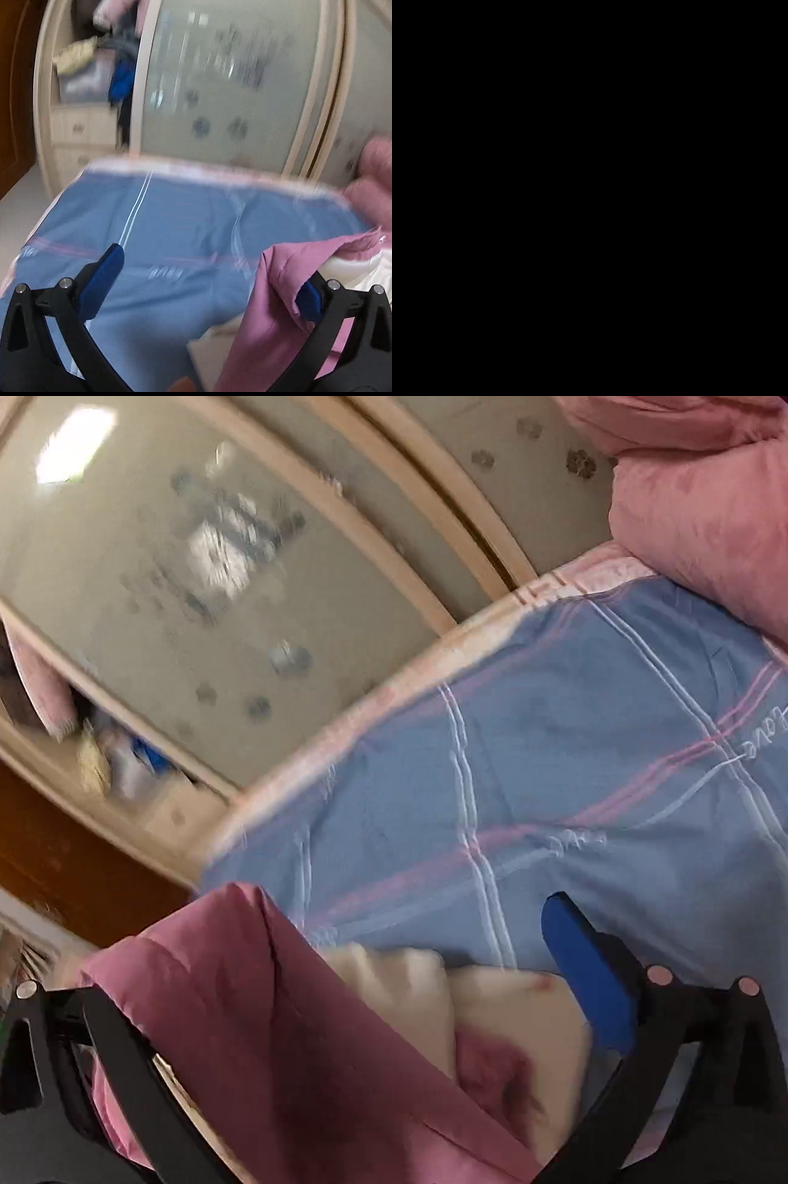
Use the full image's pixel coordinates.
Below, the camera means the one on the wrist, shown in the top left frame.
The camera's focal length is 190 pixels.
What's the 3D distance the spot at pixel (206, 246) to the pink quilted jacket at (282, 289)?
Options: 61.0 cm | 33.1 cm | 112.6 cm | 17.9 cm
33.1 cm
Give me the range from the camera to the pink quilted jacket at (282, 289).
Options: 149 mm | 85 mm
85 mm
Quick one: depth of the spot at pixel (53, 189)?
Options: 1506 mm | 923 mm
923 mm
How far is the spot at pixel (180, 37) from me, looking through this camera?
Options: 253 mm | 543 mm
543 mm
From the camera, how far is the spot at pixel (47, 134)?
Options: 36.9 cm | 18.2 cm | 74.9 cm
74.9 cm
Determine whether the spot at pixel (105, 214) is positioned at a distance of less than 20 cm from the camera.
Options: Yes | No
No
